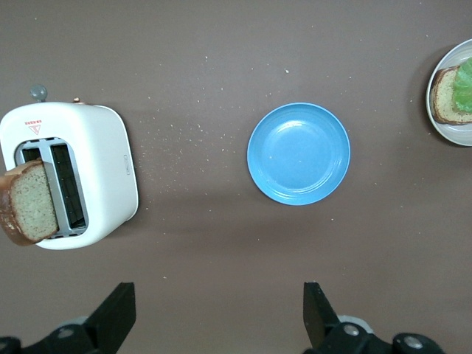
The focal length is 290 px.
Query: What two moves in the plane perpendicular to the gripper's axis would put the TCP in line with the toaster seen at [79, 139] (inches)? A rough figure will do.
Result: Shift 9 inches to the left and 4 inches up.
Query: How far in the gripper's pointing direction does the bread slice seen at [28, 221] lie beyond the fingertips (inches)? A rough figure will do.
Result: The bread slice seen at [28, 221]: 8 inches.
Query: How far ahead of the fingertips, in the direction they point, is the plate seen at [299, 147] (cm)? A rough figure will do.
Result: About 41 centimetres along the axis.
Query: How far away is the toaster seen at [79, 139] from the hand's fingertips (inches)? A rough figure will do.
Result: Roughly 14 inches.
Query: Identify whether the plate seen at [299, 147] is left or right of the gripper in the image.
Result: The plate seen at [299, 147]? right.
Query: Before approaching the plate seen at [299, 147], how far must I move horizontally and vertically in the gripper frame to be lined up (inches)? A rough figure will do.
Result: The alignment correction needed for the plate seen at [299, 147] in the gripper's own frame is 5 inches to the right and 4 inches up.
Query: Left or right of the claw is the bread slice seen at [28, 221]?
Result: left
